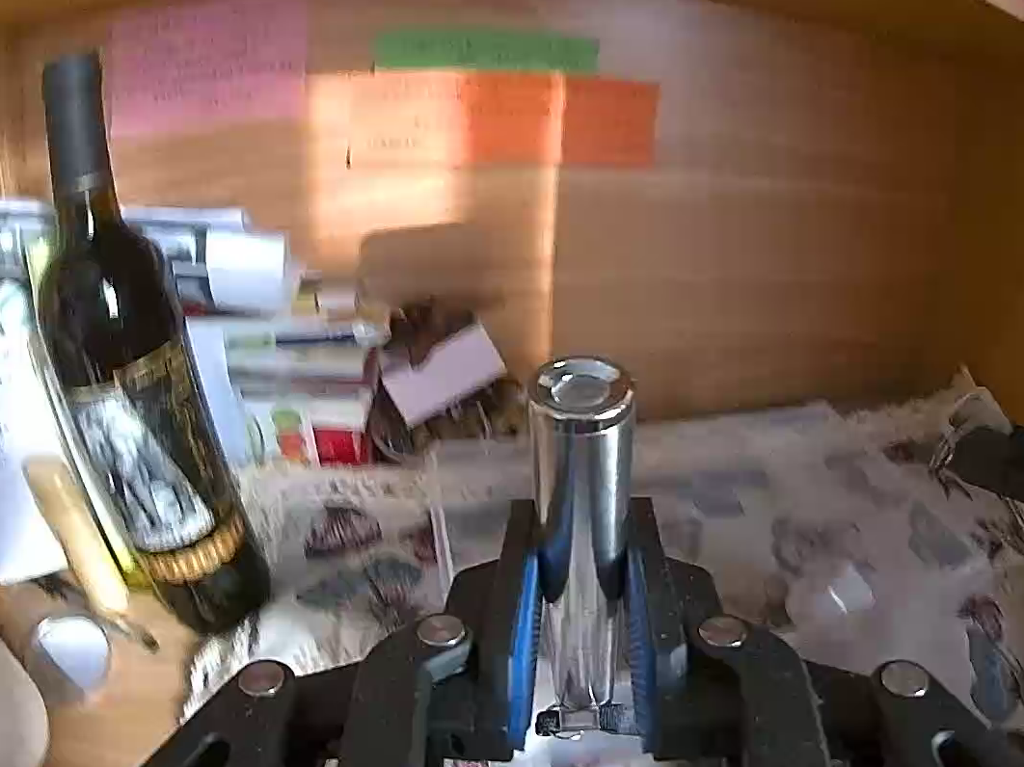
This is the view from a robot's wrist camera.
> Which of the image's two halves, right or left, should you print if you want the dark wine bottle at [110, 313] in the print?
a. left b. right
a
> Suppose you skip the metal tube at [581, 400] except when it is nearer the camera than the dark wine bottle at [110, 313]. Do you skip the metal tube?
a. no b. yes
a
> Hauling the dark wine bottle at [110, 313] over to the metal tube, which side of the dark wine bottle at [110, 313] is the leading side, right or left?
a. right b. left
a
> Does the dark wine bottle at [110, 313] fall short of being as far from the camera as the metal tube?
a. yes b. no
b
